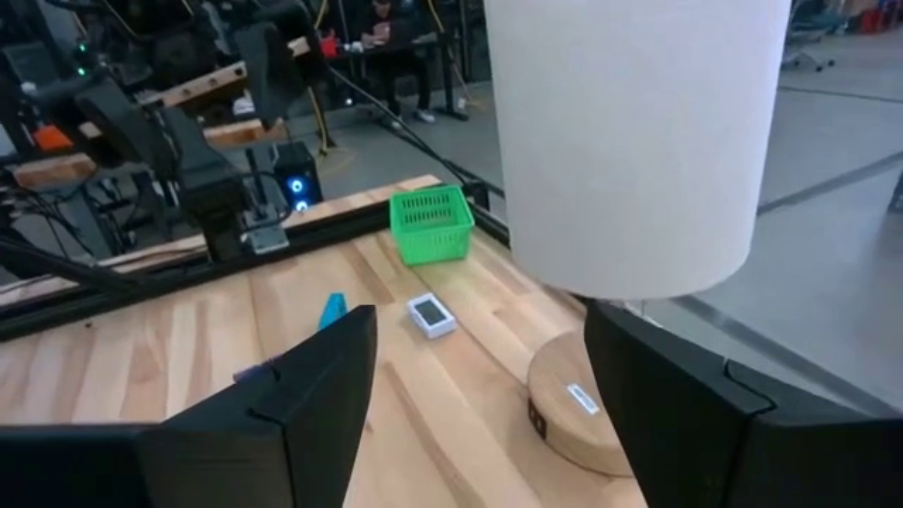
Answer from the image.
distance from camera to the white charger block at pixel (433, 319) - 52 centimeters.
sideways move to the white charger block at pixel (433, 319) - Left by 3 centimeters.
